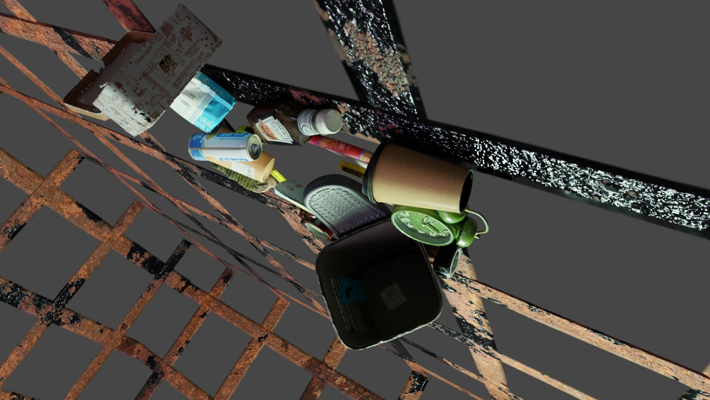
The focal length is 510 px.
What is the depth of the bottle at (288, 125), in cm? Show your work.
Opposite edges: (247, 121), (342, 124)
True size across the line of sight ≈ 14.9 cm
Size in the image = √((342 - 247)² + (124 - 121)²) = 95 px
Distance = focal length · true size / size in the image = 510 · 14.9 / 95 = 80.0 cm
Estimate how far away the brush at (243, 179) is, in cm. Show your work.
Opposite edges: (214, 168), (276, 181)
True size across the line of sight ≈ 14.2 cm
Size in the image = √((276 - 214)² + (181 - 168)²) = 63 px
Distance = focal length · true size / size in the image = 510 · 14.2 / 63 = 115.0 cm
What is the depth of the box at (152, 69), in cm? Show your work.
Opposite edges: (187, 8), (84, 115)
True size across the line of sight ≈ 23.1 cm
Size in the image = √((187 - 84)² + (115 - 8)²) = 149 px
Distance = focal length · true size / size in the image = 510 · 23.1 / 149 = 79.1 cm
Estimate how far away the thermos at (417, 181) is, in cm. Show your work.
Opposite edges: (366, 167), (469, 198)
True size across the line of sight ≈ 14.7 cm
Size in the image = √((469 - 366)² + (198 - 167)²) = 108 px
Distance = focal length · true size / size in the image = 510 · 14.7 / 108 = 69.4 cm
